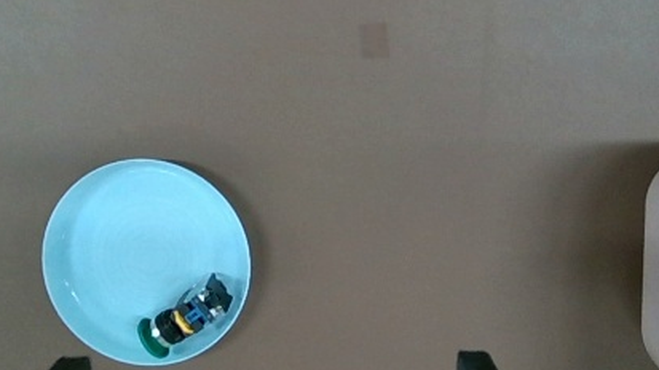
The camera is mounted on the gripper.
The breadth of the blue plate near (107, 240) is about 184 millimetres.
The range from the camera to the blue plate near (107, 240) is 552 millimetres.
